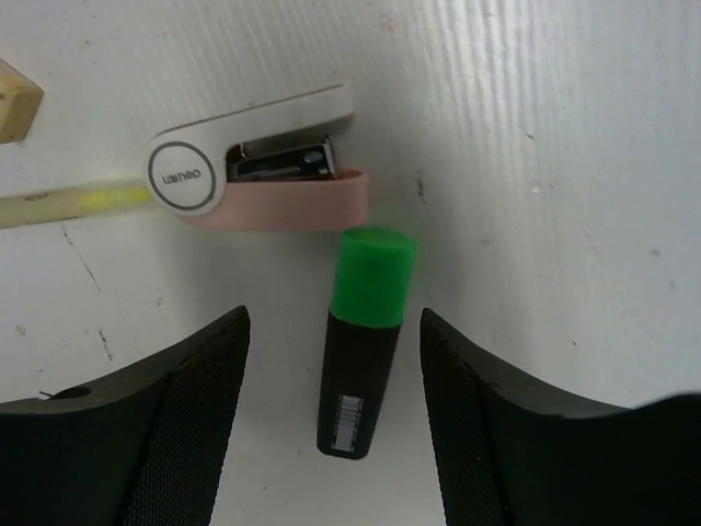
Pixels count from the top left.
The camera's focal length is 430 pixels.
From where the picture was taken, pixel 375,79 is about 136 millimetres away.
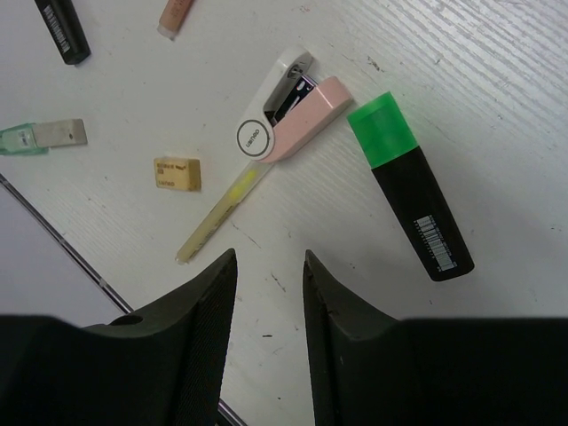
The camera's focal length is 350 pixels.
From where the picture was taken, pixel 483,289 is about 193 millimetres away.
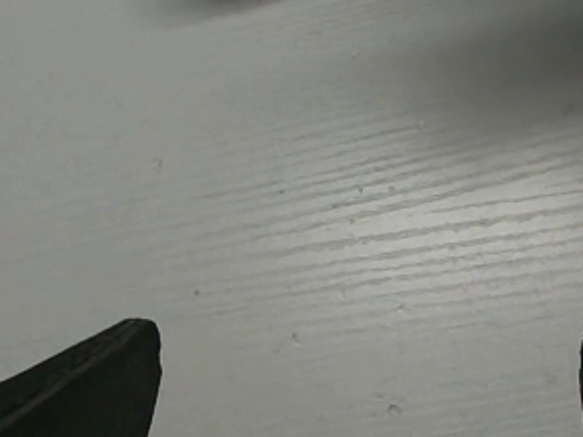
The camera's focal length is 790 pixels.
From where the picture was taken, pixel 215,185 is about 296 millimetres away.
